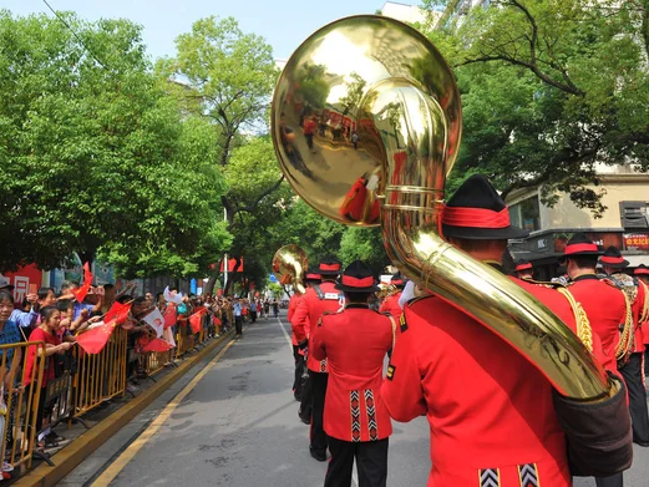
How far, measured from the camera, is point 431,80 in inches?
78.8

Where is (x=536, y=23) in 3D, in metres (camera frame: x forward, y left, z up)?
(12.61, -5.09, 5.31)

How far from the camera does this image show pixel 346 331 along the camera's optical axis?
11.4ft

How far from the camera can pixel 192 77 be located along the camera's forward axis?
24230 mm

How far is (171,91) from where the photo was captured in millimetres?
22928

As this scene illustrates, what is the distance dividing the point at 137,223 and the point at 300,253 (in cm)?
350

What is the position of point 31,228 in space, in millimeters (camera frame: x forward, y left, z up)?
(8755, 4930, 252)

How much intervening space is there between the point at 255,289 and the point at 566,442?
193 feet

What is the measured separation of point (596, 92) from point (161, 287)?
23107 millimetres

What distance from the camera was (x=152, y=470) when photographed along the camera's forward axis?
15.5 feet

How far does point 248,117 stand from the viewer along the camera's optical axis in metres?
24.6

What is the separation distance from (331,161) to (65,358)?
4681mm

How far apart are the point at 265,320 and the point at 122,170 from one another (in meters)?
31.2

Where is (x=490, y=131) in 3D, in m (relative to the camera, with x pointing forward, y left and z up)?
(15.56, -4.92, 3.33)

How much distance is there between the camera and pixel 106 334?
5582 millimetres

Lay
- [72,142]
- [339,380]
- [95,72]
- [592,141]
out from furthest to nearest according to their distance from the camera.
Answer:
[592,141] > [95,72] > [72,142] > [339,380]

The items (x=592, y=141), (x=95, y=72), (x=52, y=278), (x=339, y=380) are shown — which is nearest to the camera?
(x=339, y=380)

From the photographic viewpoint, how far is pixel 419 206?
5.18 ft

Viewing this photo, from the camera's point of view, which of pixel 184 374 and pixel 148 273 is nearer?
pixel 184 374

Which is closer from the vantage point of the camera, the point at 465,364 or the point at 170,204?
the point at 465,364

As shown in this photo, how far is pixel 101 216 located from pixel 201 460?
5129 millimetres

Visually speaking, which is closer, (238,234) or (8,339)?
(8,339)

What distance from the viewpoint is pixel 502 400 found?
162 centimetres
